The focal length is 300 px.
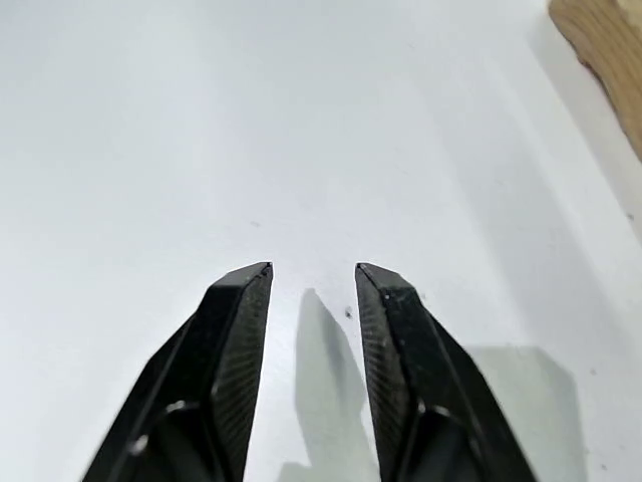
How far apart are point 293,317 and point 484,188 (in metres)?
0.105

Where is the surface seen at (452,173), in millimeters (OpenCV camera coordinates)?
(63, -40, 145)

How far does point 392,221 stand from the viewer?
137 mm

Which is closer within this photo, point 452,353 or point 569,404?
point 452,353

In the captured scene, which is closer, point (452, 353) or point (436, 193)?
point (452, 353)

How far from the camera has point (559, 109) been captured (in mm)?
155

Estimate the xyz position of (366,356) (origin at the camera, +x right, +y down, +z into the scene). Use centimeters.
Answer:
(1.2, 2.7, 8.2)

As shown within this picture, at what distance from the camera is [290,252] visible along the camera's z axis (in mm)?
134

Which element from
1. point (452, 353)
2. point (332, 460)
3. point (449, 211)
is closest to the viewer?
point (452, 353)

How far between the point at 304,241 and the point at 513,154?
4.31 inches

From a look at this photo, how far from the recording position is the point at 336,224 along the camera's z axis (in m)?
0.138

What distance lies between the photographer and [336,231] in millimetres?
137

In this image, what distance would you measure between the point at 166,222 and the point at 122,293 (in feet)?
0.119

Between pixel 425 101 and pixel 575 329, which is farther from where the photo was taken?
pixel 425 101

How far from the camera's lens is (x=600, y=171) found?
14.1 centimetres

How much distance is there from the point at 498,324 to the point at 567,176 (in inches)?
3.18

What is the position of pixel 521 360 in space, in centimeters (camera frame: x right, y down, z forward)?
(7.6, 3.9, 11.6)

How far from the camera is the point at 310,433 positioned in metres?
0.108

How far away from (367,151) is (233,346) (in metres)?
0.120

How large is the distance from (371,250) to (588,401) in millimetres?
95

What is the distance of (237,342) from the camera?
65mm

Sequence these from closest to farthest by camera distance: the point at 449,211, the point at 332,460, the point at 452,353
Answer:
the point at 452,353, the point at 332,460, the point at 449,211

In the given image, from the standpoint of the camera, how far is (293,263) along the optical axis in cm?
13.3
